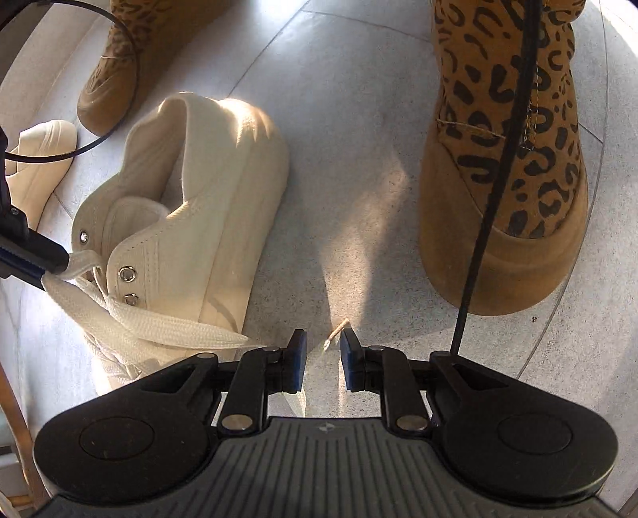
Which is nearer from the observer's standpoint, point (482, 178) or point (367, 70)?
point (482, 178)

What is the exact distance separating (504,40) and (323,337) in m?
0.212

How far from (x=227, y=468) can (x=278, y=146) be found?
0.580 feet

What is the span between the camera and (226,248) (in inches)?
6.44

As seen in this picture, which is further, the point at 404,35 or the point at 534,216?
the point at 404,35

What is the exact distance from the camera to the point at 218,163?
0.140 m

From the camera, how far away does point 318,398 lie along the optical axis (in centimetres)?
20.4

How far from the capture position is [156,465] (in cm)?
4.0

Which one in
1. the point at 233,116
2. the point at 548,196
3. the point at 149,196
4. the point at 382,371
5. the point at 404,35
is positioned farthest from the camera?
the point at 404,35

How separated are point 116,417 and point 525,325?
8.95 inches

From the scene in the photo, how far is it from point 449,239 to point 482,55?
0.101 meters

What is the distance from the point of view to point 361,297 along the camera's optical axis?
20.1 centimetres

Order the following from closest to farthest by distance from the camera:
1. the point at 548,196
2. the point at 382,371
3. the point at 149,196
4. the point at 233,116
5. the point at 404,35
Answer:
the point at 382,371 → the point at 548,196 → the point at 233,116 → the point at 149,196 → the point at 404,35

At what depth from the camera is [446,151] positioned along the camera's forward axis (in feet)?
0.460

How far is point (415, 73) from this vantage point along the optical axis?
0.197 metres

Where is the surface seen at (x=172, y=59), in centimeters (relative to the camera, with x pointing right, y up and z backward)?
(-16.6, 22.3, -23.2)

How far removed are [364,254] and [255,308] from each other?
0.295ft

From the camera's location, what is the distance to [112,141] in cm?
27.4

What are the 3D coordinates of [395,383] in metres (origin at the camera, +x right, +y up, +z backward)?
(0.021, -0.036, -0.084)

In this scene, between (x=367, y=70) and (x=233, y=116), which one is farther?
(x=367, y=70)

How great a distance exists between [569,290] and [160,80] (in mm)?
428

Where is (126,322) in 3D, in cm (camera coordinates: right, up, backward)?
(-10.6, -3.0, -13.1)

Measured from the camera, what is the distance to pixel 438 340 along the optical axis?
0.188m
